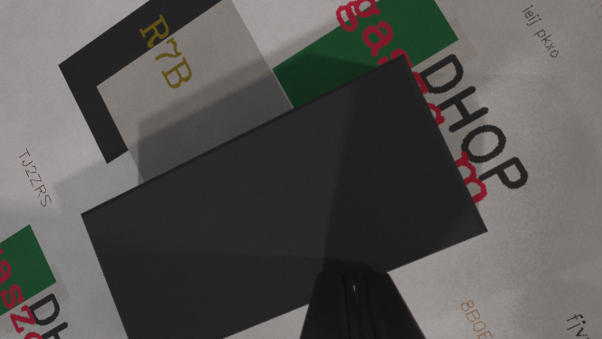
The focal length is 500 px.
the block at 281,215 lateral side vs the fingertips:
left
lateral correction for the spot at pixel 79,71:
left
the spot at pixel 183,7 left/right from fingers (mm):
left 57
